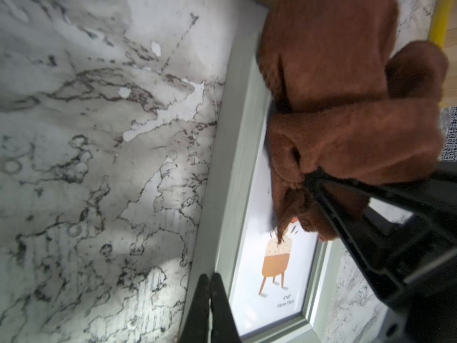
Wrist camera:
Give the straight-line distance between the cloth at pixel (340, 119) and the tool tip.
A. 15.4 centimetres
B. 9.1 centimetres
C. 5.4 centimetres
B. 9.1 centimetres
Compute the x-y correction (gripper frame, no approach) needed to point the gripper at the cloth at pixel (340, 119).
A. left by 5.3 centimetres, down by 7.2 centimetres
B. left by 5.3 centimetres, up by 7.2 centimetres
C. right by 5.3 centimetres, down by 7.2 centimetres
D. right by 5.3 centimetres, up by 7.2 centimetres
D. right by 5.3 centimetres, up by 7.2 centimetres
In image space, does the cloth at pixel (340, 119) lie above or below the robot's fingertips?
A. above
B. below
A. above
